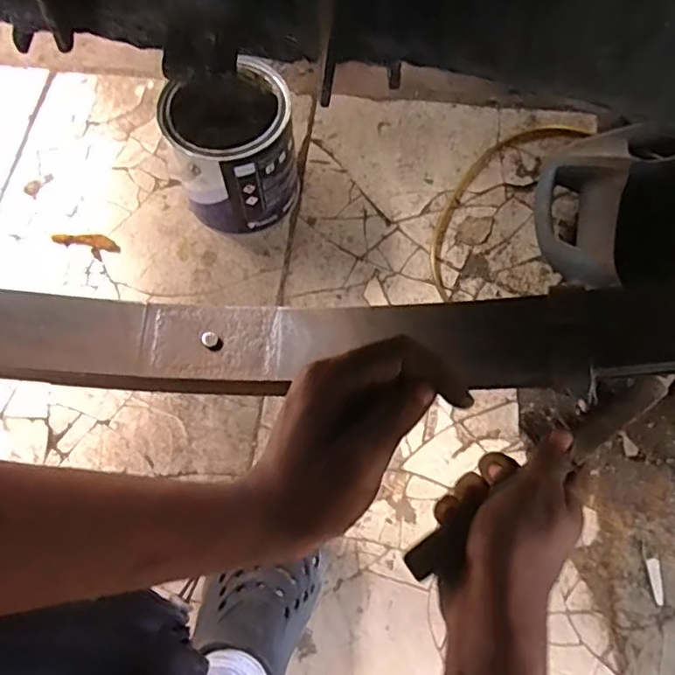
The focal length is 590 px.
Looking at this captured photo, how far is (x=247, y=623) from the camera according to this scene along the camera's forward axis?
1.763 ft

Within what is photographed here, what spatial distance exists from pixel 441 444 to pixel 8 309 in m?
0.46

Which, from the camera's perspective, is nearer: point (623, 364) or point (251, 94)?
point (623, 364)

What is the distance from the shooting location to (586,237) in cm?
70.8

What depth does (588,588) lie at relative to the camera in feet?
2.06

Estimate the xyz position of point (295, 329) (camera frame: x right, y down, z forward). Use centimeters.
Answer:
(-3.2, -0.6, 46.3)

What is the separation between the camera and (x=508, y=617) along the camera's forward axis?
1.004 feet

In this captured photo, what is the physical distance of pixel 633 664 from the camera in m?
0.59

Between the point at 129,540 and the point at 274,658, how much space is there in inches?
12.82

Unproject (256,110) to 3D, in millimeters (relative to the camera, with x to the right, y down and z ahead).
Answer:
(-104, -291, 762)

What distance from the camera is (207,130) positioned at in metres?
0.73

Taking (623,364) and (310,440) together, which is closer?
(310,440)

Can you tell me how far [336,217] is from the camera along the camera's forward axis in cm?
78.6

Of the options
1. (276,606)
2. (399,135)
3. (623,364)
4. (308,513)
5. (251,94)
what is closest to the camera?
(308,513)

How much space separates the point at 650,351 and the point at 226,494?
30.6 cm

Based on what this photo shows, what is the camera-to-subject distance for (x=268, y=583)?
0.56m

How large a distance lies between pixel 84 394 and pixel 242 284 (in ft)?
0.74

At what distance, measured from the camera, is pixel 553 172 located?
28.67 inches

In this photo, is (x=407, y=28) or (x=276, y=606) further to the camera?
(x=276, y=606)

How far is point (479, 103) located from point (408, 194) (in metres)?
0.18

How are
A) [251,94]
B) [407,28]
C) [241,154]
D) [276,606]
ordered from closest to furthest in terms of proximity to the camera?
[407,28] < [276,606] < [241,154] < [251,94]

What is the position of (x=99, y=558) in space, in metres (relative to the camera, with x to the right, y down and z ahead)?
(-0.106, 0.098, 0.264)

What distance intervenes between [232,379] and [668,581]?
0.52 meters
